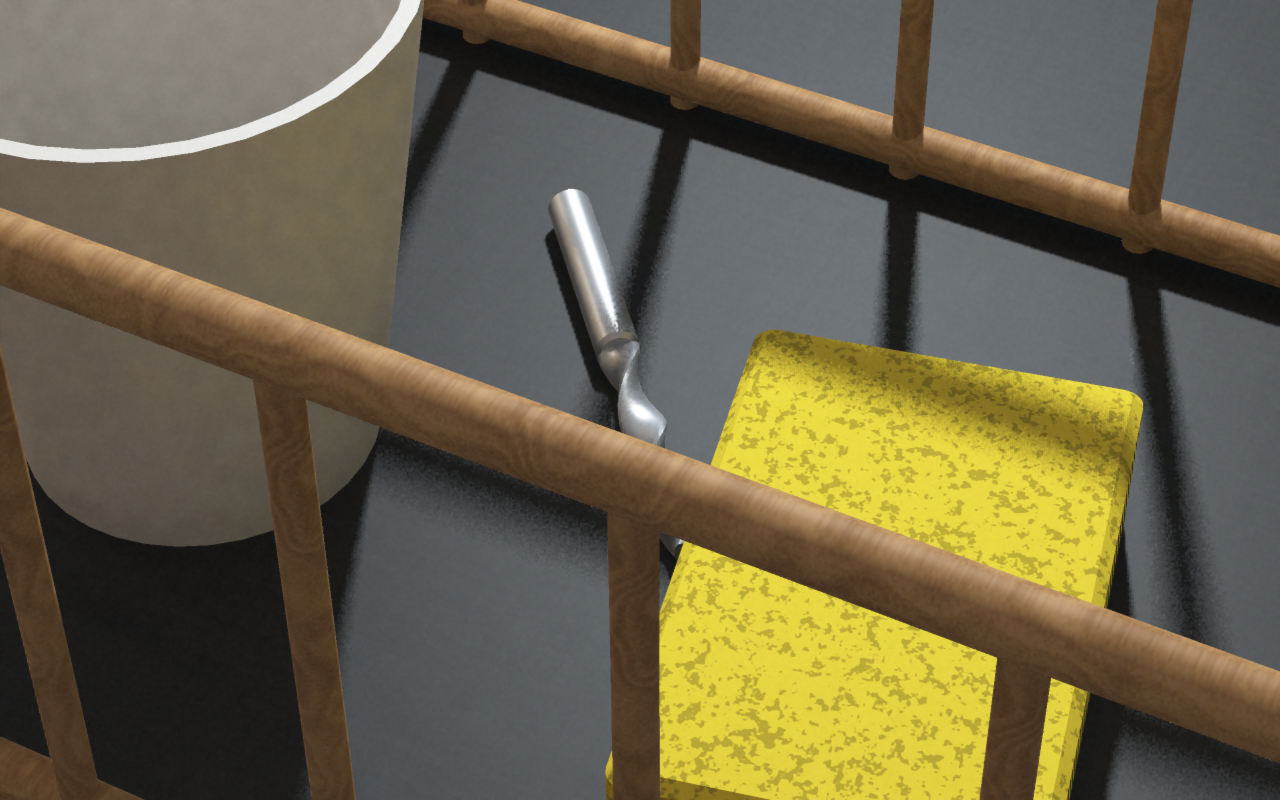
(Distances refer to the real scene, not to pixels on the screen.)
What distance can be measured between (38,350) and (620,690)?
5.75 inches

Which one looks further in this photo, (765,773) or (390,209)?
(390,209)

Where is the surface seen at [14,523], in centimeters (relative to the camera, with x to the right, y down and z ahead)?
(-8.6, 1.7, 38.8)

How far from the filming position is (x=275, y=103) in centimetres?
49.8

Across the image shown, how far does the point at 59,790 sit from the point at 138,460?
6.1cm

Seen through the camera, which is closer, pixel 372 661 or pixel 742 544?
pixel 742 544

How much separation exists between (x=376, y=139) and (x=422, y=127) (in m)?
0.131

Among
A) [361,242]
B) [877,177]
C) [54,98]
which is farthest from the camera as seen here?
[877,177]

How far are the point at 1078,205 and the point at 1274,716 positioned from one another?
0.833 ft

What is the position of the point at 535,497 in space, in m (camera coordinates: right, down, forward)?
(-0.018, 0.017, 0.492)

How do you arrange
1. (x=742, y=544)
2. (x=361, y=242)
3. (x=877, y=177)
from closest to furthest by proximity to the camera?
(x=742, y=544) < (x=361, y=242) < (x=877, y=177)

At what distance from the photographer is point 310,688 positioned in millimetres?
378

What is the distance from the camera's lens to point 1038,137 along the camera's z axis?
22.18 inches

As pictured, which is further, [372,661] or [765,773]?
[372,661]

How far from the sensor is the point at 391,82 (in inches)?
17.02

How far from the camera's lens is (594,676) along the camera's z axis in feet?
1.519

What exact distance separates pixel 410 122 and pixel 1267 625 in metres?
0.165

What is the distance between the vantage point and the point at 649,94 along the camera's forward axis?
1.884 ft

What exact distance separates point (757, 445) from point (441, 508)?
6.4cm

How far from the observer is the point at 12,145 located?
411 mm

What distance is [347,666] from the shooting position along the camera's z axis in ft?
1.525

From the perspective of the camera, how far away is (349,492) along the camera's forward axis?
493 millimetres

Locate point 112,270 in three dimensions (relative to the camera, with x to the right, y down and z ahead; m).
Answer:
(-0.064, -0.016, 0.342)
